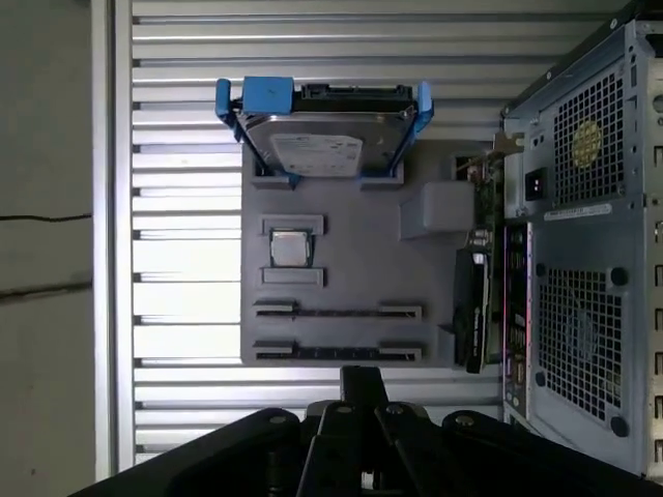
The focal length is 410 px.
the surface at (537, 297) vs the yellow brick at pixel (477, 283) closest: Not found.
small processor chip in frame: Yes.
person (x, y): No person in this image.
